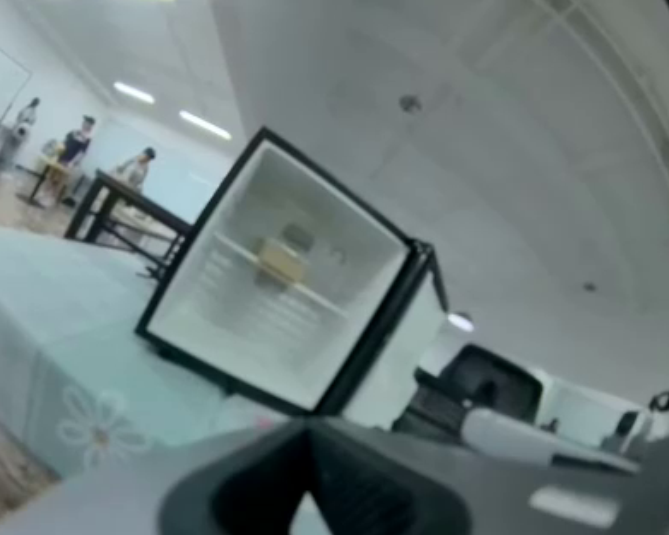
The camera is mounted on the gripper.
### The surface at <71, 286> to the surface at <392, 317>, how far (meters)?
The distance of the surface at <71, 286> from the surface at <392, 317> is about 0.682m.

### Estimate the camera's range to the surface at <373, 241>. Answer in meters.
From where the picture was taken, the surface at <373, 241> is about 0.604m away.

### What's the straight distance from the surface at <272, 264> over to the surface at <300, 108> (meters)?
The 3D distance between the surface at <272, 264> and the surface at <300, 108> comes to 3.204m.

